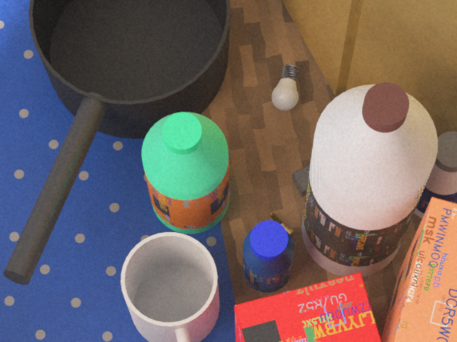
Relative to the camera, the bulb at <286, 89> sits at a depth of 1.24 m.
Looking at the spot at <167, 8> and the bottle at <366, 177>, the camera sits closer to the bottle at <366, 177>.
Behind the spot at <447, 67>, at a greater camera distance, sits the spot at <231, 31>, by 0.23 m.
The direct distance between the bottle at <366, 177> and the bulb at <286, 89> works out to 0.28 m.
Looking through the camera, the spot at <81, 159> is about 1.14 m away.
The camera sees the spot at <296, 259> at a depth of 1.21 m.
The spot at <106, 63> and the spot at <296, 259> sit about 0.25 m from each other.
